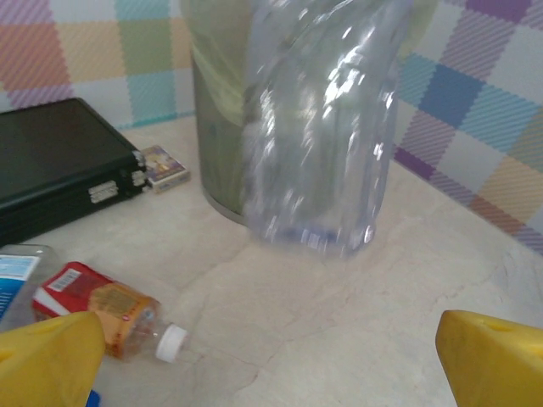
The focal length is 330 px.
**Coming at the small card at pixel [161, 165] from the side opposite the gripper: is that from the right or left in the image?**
Left.

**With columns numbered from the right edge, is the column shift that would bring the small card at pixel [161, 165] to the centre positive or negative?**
Negative.

